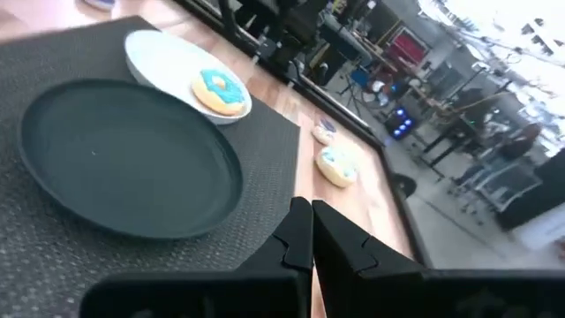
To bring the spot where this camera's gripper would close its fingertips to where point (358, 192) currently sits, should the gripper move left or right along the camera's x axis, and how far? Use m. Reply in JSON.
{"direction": "right", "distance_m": 0.133}

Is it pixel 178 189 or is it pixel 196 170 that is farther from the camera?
pixel 196 170

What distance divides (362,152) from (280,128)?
0.288 m

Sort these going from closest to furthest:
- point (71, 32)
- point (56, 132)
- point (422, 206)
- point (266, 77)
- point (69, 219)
point (69, 219) → point (56, 132) → point (71, 32) → point (266, 77) → point (422, 206)

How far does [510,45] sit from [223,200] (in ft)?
15.417

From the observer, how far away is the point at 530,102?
11.869 ft

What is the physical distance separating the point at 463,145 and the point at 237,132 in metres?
4.348

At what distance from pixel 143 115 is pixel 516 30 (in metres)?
4.757

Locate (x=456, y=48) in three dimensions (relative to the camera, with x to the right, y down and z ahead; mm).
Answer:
(2274, -1486, 3743)

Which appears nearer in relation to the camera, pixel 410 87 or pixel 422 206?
pixel 422 206

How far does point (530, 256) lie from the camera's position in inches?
141.28

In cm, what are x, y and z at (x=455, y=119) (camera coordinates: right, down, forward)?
(236.2, -57.0, 391.7)

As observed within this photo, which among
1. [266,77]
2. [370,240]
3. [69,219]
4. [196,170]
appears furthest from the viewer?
[266,77]

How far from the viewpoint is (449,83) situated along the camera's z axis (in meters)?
3.858

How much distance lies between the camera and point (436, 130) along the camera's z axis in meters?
4.028

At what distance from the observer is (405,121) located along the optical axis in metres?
4.137

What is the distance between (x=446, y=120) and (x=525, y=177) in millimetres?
1207

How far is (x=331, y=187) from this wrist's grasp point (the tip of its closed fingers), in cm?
39.4

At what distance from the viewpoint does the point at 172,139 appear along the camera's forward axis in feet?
1.058

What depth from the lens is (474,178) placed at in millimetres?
3959

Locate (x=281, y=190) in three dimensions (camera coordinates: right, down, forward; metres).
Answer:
(-0.004, 0.040, 0.398)

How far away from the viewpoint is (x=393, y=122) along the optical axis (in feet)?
13.710

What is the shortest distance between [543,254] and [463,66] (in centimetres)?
258.9

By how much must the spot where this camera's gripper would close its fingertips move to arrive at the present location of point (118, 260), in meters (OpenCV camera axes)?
(-0.132, 0.054, 0.101)

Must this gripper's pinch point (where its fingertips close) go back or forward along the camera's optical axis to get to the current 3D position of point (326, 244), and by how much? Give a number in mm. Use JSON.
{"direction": "back", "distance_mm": 29}

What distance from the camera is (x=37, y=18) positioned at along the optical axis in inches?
13.39
